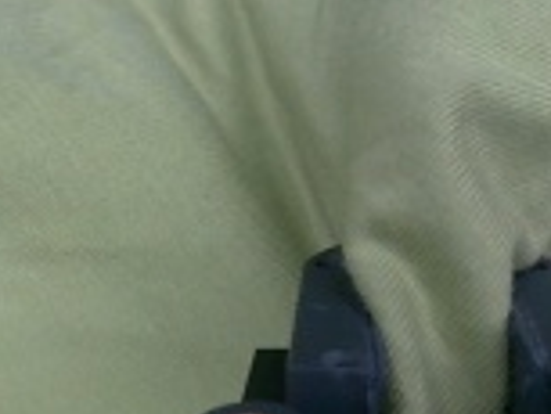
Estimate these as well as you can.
**Question:** Guess how far the spot at pixel column 387, row 289 is from the lens. (Unit: inches) Answer in a sentence.
**Answer:** The distance from the camera to the spot at pixel column 387, row 289 comes out to 3.2 inches.

**Question:** What is the distance between the spot at pixel column 387, row 289 and the spot at pixel column 365, row 192, measured point to point in inches? Answer in a sentence.
**Answer:** The distance separating the spot at pixel column 387, row 289 and the spot at pixel column 365, row 192 is roughly 0.5 inches.

**Question:** Could you estimate how far the spot at pixel column 408, row 145 is from the camera in inches? Answer in a sentence.
**Answer:** Looking through the camera, the spot at pixel column 408, row 145 is about 3.2 inches away.

**Question:** How far off is the spot at pixel column 365, row 192 from whoever took this picture in inches? Answer in a sentence.
**Answer:** Relative to the camera, the spot at pixel column 365, row 192 sits at a depth of 3.4 inches.

